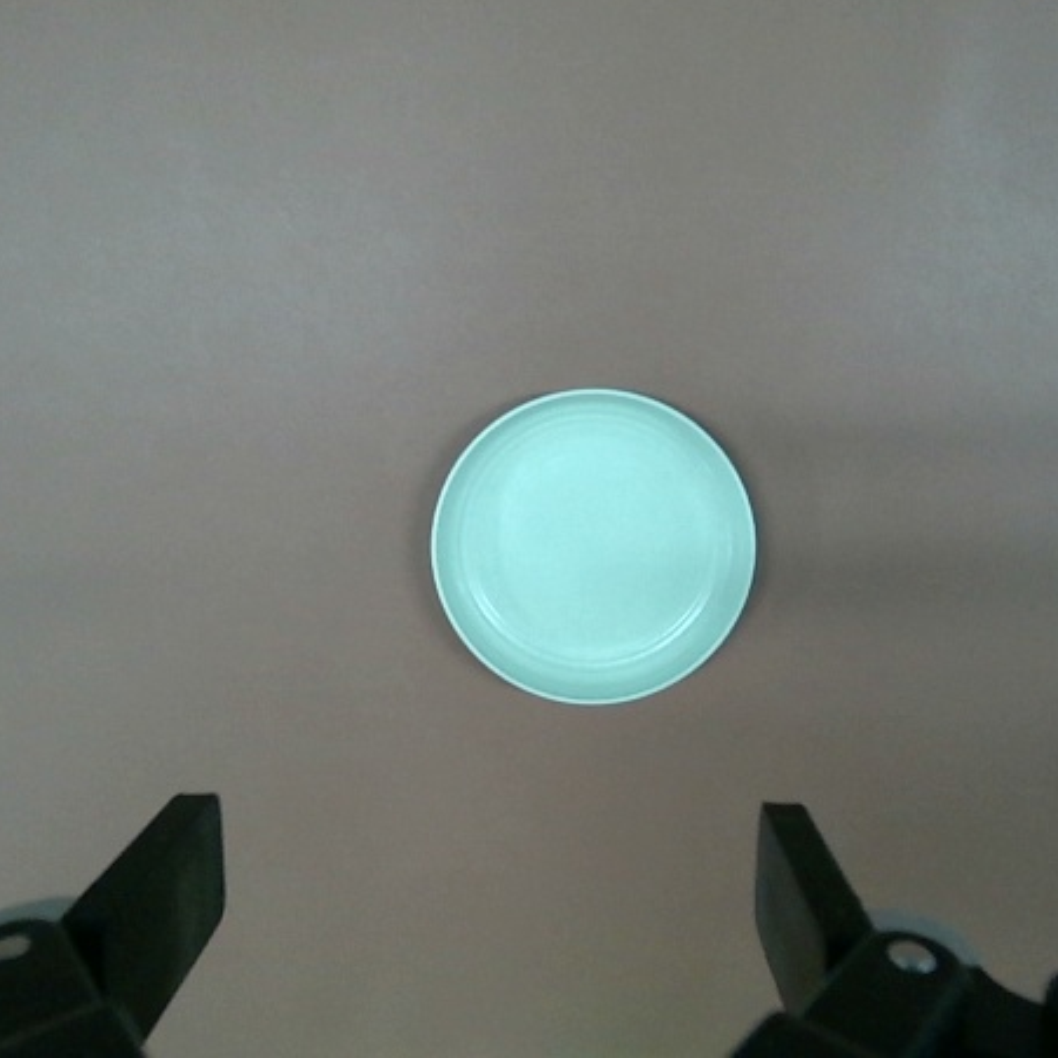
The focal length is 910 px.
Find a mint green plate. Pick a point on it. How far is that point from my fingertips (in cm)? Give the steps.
Where the fingertips would meet: at (492, 848), depth ≈ 16.4 cm
Mint green plate: at (589, 550), depth ≈ 58.8 cm
Ahead = object depth − fingertip depth = 58.8 − 16.4 = 42.4 cm
Right of the fingertips ≈ 3.7 cm
Down from the fingertips ≈ -3.3 cm
Straight-line distance = √(ahead² + right² + down²) = √(42.4² + 3.7² + (-3.3)²) = 42.7 cm
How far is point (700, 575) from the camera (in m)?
0.589
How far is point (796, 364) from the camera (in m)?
0.570
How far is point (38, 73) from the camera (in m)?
0.541
